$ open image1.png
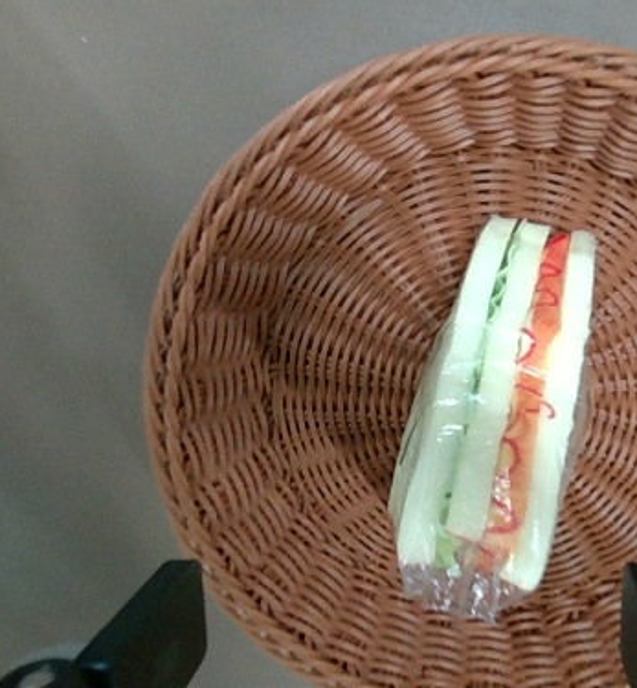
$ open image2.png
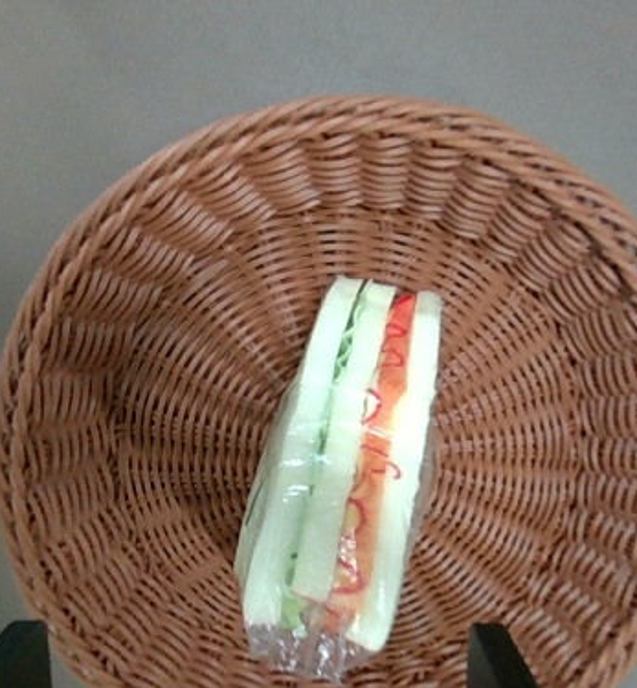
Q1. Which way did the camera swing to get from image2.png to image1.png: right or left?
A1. Left

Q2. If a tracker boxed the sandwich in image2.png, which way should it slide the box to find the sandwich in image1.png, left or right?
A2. Right

